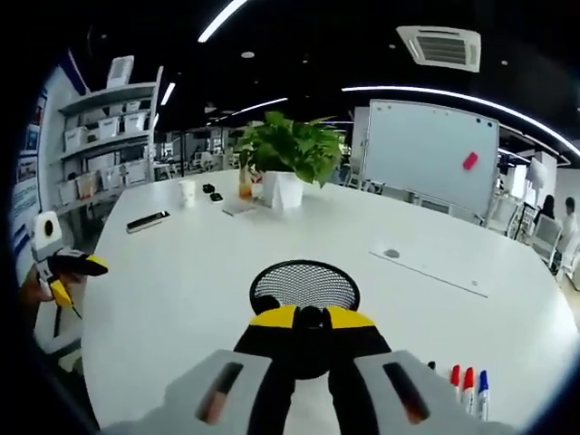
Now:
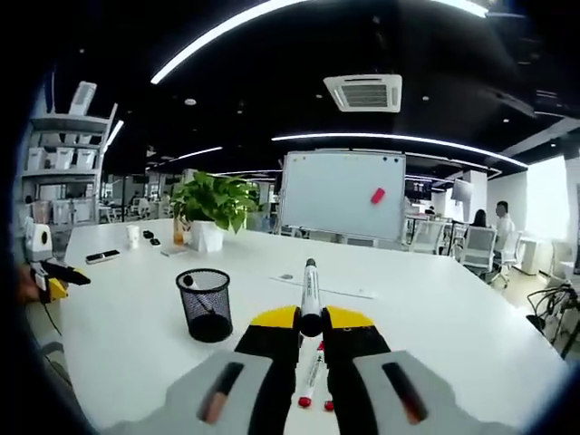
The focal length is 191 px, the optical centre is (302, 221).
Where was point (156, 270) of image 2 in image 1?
[215, 234]
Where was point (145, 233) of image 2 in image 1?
[205, 187]
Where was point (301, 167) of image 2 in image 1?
[386, 117]
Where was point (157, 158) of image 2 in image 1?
[217, 113]
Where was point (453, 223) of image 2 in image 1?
[525, 206]
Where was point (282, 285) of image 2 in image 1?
[388, 266]
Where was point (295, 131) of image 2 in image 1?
[368, 83]
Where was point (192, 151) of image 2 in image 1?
[255, 104]
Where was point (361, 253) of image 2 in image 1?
[457, 226]
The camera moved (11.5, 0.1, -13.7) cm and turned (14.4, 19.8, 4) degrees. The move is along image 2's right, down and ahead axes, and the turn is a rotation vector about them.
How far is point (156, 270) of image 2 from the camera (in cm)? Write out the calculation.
Same point in image 1: (215, 234)
Lens distortion: too large to triangulate
Depth ≈ 44.5 cm
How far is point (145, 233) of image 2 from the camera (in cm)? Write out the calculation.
Same point in image 1: (205, 187)
Lens distortion: too large to triangulate
Depth ≈ 80.3 cm
